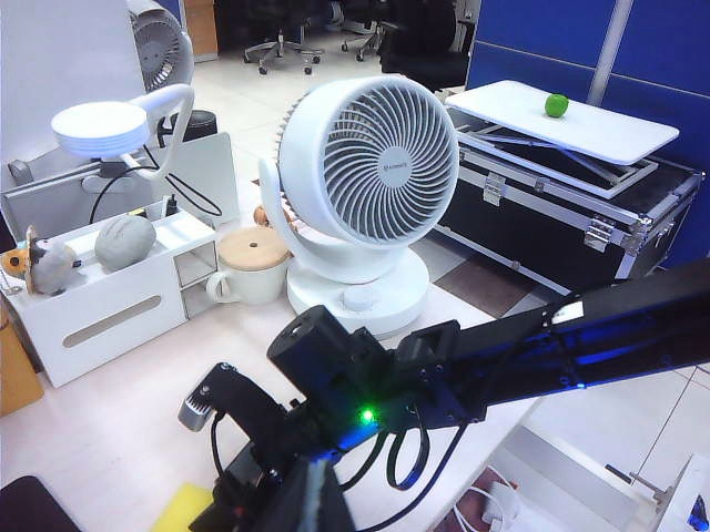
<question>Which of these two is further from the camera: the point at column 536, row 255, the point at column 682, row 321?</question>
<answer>The point at column 536, row 255.</answer>
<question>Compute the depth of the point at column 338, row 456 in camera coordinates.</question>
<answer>About 417 millimeters.</answer>
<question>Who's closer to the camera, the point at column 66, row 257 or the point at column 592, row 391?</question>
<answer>The point at column 66, row 257.</answer>
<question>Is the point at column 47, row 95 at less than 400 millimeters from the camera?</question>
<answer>No.</answer>
